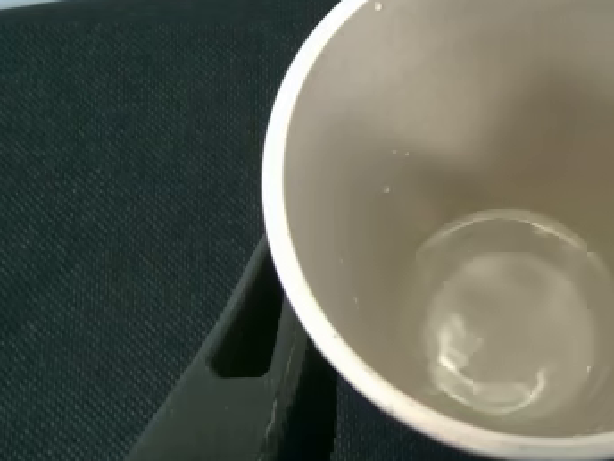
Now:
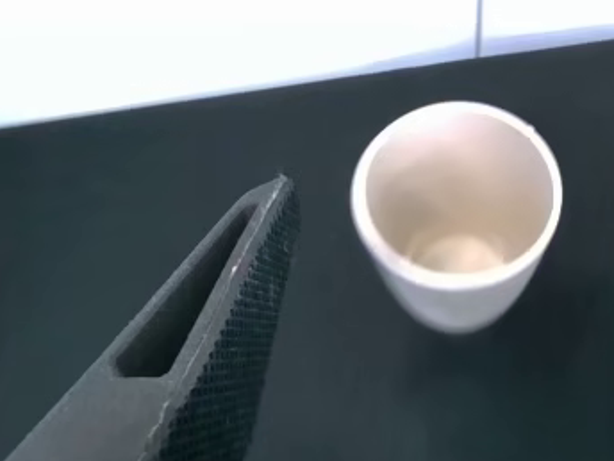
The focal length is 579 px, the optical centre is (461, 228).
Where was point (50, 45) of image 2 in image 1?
out of view
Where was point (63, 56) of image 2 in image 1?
out of view
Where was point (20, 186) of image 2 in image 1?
out of view
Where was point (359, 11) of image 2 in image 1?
out of view
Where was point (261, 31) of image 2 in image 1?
out of view
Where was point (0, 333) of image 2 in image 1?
out of view
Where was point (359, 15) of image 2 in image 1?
out of view
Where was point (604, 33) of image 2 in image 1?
out of view
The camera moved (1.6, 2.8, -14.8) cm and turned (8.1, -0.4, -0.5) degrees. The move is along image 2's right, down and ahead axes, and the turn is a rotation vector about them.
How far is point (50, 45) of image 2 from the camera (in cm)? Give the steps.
In image 1: out of view, so can't triangulate
Estimated depth ~ 33.2 cm
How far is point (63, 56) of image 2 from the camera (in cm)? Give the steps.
In image 1: out of view, so can't triangulate
Estimated depth ~ 34.0 cm
